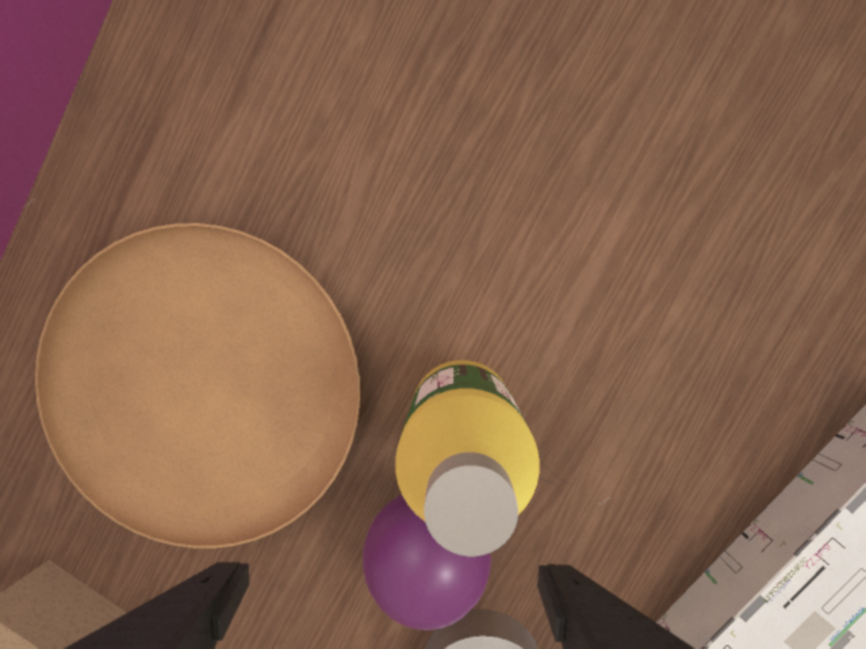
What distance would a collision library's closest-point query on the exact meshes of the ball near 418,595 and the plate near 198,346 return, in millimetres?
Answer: approximately 30 mm
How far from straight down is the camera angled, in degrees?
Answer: approximately 5 degrees
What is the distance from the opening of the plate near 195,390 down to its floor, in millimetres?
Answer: approximately 16 mm
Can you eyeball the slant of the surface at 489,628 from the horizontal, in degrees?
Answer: approximately 89 degrees
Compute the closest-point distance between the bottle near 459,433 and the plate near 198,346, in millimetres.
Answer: approximately 28 mm
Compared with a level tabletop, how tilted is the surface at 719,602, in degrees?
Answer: approximately 90 degrees
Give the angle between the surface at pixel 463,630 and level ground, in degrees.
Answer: approximately 89 degrees
